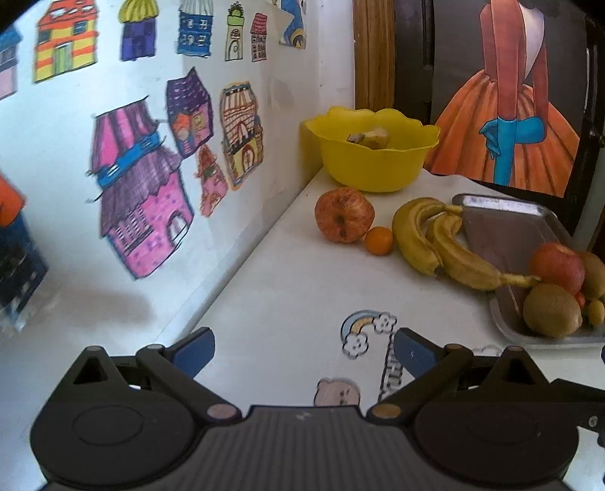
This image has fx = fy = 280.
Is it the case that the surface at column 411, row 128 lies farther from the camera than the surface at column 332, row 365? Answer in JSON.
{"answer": true}
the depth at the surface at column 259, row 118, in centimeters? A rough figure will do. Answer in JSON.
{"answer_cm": 28}
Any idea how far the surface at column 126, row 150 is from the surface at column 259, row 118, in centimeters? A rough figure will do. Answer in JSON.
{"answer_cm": 18}
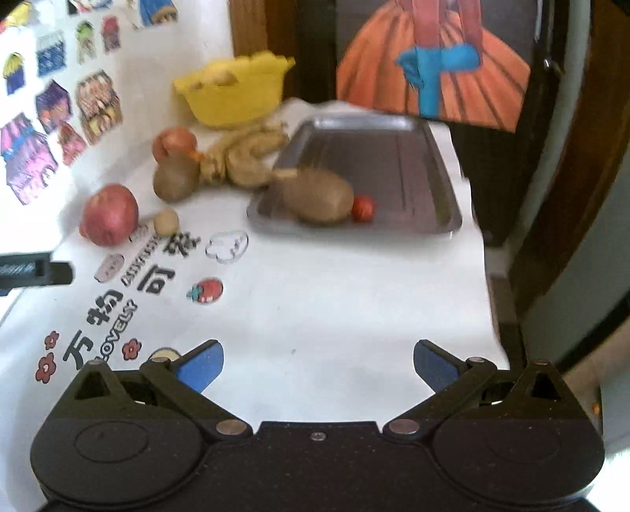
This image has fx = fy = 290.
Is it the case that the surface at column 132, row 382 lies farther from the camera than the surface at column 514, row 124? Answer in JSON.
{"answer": false}
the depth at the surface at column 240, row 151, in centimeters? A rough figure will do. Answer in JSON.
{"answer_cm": 32}
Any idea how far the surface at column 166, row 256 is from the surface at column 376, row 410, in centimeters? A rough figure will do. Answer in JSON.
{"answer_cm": 22}
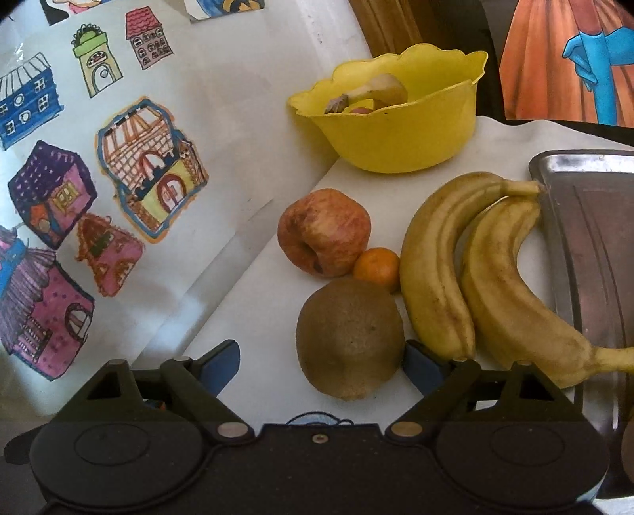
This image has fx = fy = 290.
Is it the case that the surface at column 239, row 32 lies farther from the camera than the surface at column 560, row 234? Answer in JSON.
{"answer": true}
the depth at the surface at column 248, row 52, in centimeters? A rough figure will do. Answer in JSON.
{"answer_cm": 24}
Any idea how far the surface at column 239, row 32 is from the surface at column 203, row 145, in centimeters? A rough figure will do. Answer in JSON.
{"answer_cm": 15}
